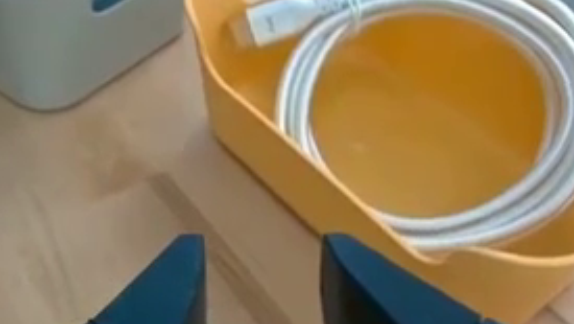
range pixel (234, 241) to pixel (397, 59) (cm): 16
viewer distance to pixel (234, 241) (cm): 31
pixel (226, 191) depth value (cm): 33
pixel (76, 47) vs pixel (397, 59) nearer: pixel (76, 47)
